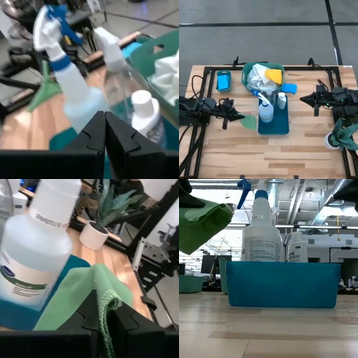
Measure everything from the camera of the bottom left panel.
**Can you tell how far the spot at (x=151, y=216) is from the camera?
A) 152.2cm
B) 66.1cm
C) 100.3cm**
B) 66.1cm

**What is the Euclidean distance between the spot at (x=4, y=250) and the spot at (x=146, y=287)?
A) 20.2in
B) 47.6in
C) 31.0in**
C) 31.0in

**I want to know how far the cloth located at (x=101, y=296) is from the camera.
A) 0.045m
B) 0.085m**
B) 0.085m

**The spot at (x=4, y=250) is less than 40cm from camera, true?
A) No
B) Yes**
B) Yes

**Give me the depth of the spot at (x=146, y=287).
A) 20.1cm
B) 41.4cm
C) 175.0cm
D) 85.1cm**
D) 85.1cm

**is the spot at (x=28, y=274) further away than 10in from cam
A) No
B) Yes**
A) No

